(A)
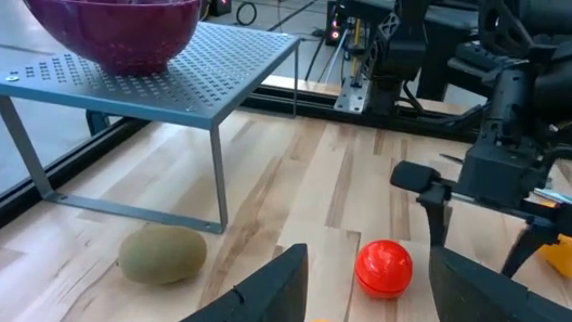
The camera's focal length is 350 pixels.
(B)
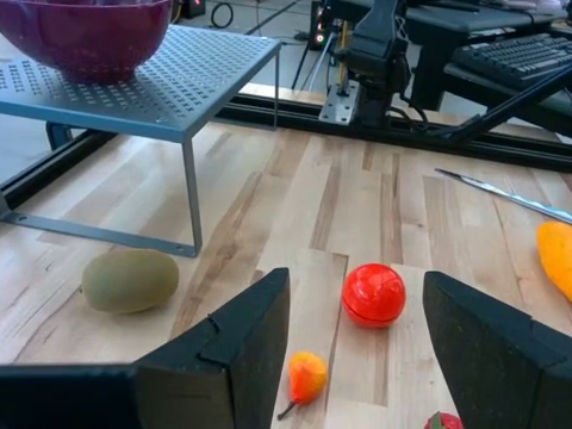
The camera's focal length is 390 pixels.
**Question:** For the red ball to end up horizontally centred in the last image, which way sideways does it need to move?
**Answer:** Left

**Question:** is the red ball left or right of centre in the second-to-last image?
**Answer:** Right

